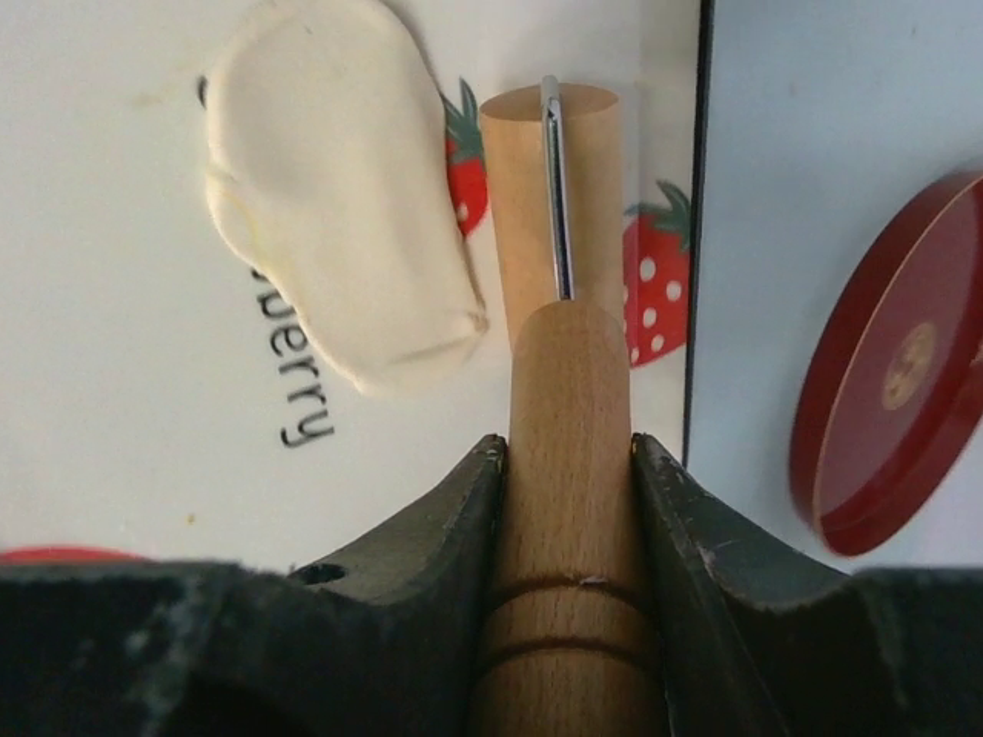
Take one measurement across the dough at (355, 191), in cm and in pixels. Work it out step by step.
Actual size ≈ 6.7 cm
Opposite edges: (212, 222), (445, 173)
Apparent size = √((445 − 212)² + (222 − 173)²) = 238 px
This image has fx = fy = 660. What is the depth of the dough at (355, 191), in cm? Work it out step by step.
Distance = focal length × actual size / apparent size = 660 × 6.7 / 238 = 18.6 cm
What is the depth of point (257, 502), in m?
0.207
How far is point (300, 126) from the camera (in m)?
0.170
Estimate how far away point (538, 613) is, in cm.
9.7
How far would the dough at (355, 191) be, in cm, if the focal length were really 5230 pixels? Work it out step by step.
Distance = focal length × actual size / apparent size = 5230 × 6.7 / 238 = 147.2 cm
